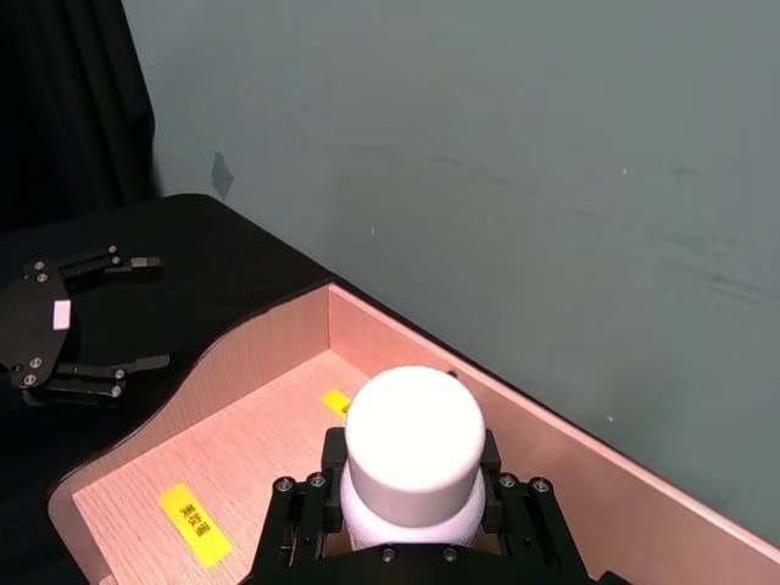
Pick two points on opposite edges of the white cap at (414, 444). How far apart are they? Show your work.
Real size ~ 4.0 cm
Endpoints: (414, 366), (414, 525)
Size in pixels = 525 - 366 = 159 px
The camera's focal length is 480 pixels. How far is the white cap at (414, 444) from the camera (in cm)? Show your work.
Distance = focal length * real size / size in pixels = 480 * 4.0 / 159 = 12.1 cm
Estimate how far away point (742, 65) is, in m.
0.254
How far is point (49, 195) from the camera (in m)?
0.862
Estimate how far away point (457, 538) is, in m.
0.122
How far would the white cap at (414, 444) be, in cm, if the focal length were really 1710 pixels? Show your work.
Distance = focal length * real size / size in pixels = 1710 * 4.0 / 159 = 43.0 cm
